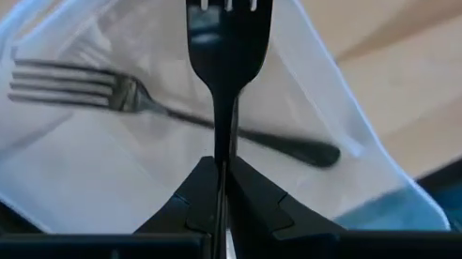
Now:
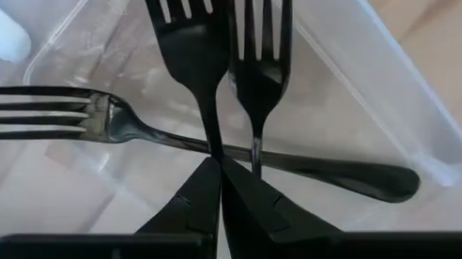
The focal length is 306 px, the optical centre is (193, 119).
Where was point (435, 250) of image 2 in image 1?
on the gripper
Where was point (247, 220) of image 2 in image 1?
on the gripper
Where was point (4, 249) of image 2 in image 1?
on the gripper
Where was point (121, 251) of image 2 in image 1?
on the gripper
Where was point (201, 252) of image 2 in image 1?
on the gripper
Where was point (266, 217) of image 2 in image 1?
on the gripper
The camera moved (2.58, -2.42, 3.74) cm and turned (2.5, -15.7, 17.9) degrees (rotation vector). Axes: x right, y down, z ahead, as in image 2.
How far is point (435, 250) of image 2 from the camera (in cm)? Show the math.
Same point in image 1: it moves with the camera, so can't triangulate
Depth ≈ 3.5 cm
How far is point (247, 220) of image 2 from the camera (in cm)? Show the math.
Same point in image 1: it moves with the camera, so can't triangulate
Depth ≈ 7.2 cm
